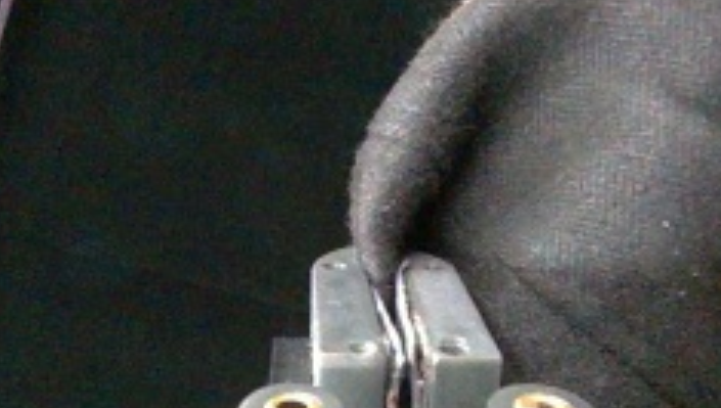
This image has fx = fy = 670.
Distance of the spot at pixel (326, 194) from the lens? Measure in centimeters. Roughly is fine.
129 centimeters
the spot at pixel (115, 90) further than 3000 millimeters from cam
no
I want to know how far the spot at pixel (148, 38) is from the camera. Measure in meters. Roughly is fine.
1.11 meters
